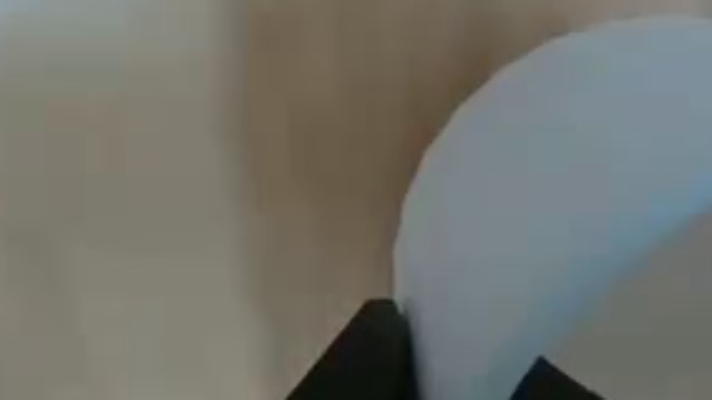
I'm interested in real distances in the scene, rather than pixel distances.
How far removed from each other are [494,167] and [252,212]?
0.053 m

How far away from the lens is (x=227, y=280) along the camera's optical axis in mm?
152

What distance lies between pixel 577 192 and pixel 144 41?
0.082 metres

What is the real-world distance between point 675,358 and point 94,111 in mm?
127

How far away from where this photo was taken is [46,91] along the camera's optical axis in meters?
0.136

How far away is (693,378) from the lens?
175 mm

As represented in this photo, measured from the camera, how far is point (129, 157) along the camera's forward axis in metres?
0.142

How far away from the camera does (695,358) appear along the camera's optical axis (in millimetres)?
174

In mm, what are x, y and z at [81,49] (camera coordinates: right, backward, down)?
(-46, -135, -25)

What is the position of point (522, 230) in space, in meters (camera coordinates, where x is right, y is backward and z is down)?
(0.018, -0.090, 0.003)

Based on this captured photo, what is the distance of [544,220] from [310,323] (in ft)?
0.259

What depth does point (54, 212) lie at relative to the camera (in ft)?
0.465

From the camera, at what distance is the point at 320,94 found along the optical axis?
14.5cm

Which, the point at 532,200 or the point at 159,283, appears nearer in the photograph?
the point at 532,200

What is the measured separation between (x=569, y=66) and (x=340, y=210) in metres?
0.049

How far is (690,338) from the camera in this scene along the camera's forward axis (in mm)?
172

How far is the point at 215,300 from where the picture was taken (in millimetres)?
152

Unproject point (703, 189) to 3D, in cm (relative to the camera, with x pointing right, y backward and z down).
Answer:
(3.0, -7.2, -0.1)

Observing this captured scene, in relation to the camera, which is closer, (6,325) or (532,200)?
(532,200)
